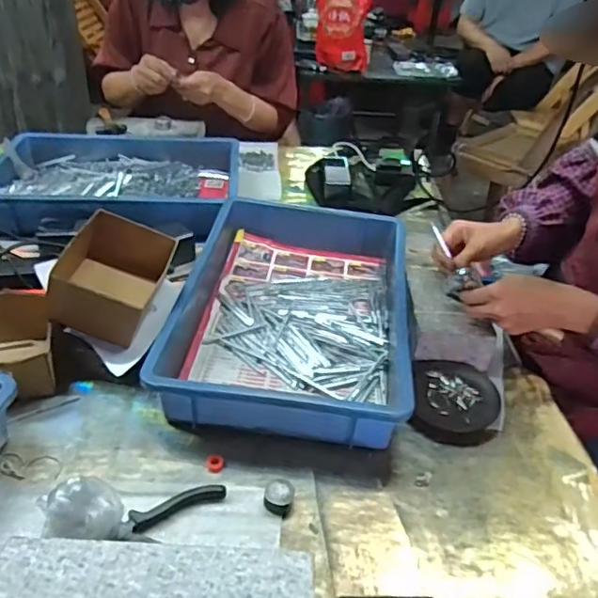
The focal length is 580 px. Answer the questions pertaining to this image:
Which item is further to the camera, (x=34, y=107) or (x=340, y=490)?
(x=34, y=107)

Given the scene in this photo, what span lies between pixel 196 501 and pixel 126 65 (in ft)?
4.070

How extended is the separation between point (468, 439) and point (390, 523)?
0.505 feet

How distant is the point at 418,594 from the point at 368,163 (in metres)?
0.996

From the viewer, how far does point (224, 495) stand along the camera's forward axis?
584 millimetres

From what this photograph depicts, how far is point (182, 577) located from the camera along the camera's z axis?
0.438 meters

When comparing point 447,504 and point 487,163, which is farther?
point 487,163

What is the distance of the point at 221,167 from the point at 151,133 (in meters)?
0.199

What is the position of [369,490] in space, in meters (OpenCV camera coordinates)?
(0.074, 0.202, 0.608)

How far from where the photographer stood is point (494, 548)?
559mm

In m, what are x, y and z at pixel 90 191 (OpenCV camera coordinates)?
(-0.370, -0.191, 1.026)

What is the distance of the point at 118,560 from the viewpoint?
44.5 cm

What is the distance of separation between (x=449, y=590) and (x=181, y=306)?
42.9 centimetres

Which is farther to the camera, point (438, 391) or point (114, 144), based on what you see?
point (114, 144)

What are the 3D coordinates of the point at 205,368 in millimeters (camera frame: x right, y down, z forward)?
(-119, 88, 731)

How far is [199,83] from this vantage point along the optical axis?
1310mm

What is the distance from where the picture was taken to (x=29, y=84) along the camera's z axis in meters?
2.026

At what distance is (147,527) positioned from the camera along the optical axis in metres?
0.548

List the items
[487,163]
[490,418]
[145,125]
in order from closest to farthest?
1. [490,418]
2. [145,125]
3. [487,163]

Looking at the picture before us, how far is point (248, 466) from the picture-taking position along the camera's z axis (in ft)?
2.053

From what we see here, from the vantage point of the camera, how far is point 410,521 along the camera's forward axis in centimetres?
58.0

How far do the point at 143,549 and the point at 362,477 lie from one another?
25.5 cm

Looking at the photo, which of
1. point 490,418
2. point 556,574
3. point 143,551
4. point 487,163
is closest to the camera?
point 143,551
